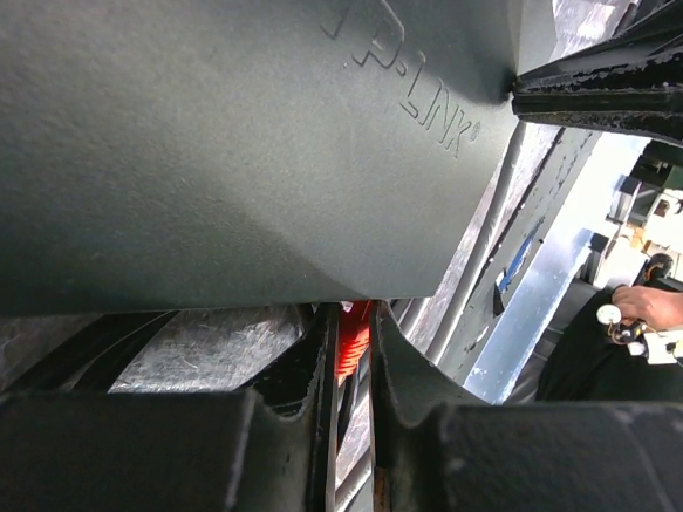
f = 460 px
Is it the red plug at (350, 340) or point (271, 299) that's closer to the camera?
point (271, 299)

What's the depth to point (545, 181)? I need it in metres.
0.331

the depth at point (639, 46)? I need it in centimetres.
11.1

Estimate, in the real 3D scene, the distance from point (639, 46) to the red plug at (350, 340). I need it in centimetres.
11.0

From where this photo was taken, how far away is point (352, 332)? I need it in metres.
0.138

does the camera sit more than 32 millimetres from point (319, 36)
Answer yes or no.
yes

